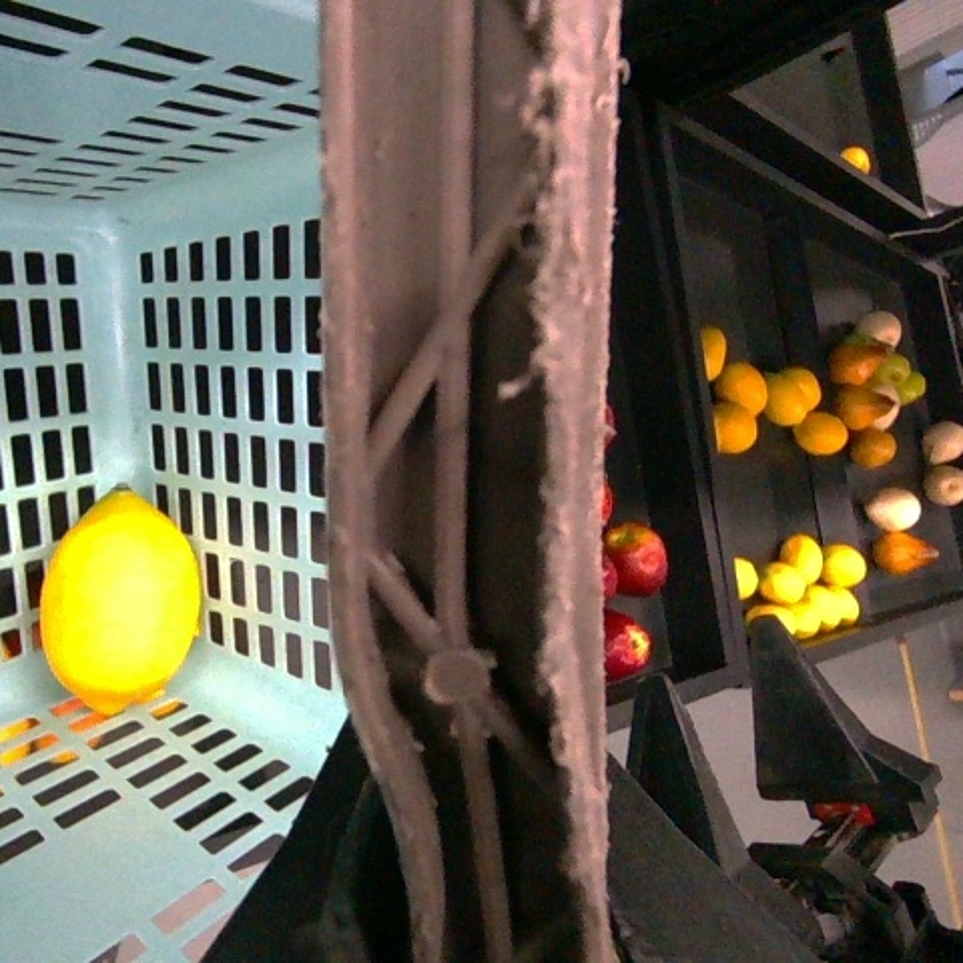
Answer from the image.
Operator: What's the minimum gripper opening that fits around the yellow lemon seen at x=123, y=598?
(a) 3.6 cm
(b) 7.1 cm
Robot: (b) 7.1 cm
